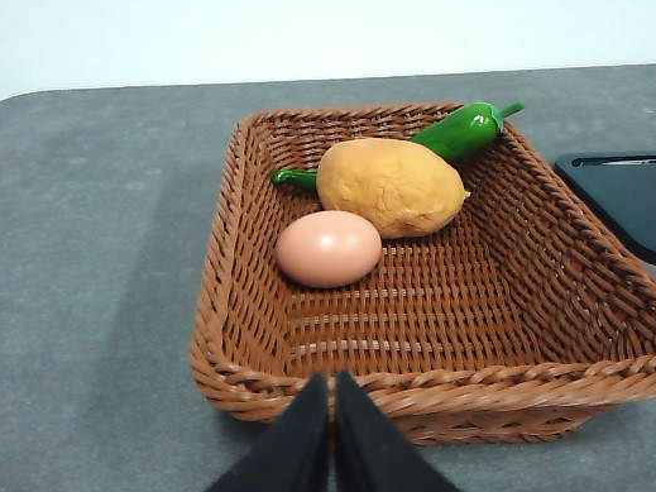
<question>the spot at pixel (120, 372) further than 65 centimetres from cam
Yes or no?</question>
<answer>no</answer>
<question>Which one's further back, the spot at pixel (394, 289) or the spot at pixel (314, 369)?</question>
<answer>spot at pixel (394, 289)</answer>
<question>What's the as-the-crow-flies distance from the spot at pixel (394, 289) to the spot at pixel (609, 353) (cm)? Just the number.</question>
<answer>12.1</answer>
<question>camera to the spot at pixel (609, 353) distance pls
In cm, please. Just the number.</question>
<answer>24.7</answer>
<question>What's the straight distance from the spot at pixel (120, 372) over to the spot at pixel (654, 23) (cm)? Just the number.</question>
<answer>77.5</answer>
<question>Which of the spot at pixel (540, 113) or the spot at pixel (516, 49) is the shorter distance from the camera?</question>
<answer>spot at pixel (540, 113)</answer>
